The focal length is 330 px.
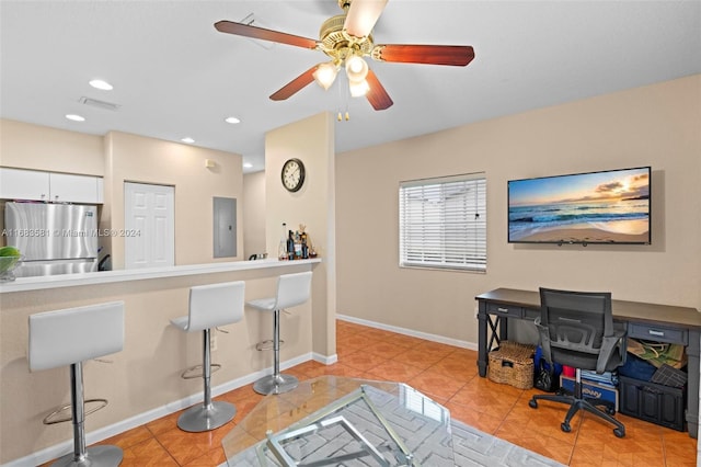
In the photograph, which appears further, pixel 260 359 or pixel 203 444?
pixel 260 359

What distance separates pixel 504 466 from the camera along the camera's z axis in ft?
6.57

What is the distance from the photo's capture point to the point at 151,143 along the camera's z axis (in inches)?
179

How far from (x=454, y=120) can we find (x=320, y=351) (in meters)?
3.02

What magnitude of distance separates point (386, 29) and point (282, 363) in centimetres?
314

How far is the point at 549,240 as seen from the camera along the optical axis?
3330mm

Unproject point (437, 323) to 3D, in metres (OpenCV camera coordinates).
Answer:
(1.12, 1.16, 4.25)

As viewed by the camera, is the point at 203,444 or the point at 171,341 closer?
the point at 203,444

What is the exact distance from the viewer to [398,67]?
2543 mm

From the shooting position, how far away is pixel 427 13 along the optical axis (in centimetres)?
191

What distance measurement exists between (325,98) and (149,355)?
8.79 ft

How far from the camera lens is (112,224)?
4293mm

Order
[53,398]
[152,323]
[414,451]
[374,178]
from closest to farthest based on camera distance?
1. [414,451]
2. [53,398]
3. [152,323]
4. [374,178]

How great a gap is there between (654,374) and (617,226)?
1.22 m

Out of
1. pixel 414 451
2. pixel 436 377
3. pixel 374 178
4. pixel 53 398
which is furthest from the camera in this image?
pixel 374 178

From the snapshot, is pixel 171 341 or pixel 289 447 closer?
pixel 289 447

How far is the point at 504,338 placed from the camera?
3.59 m

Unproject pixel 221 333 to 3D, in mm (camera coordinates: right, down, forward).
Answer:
(-1176, 916, 3020)

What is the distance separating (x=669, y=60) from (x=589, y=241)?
4.94 ft

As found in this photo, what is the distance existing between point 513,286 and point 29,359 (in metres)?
3.98

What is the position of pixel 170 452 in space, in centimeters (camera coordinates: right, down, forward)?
(-119, 144, 218)

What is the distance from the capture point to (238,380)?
309 centimetres

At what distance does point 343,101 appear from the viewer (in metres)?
3.29
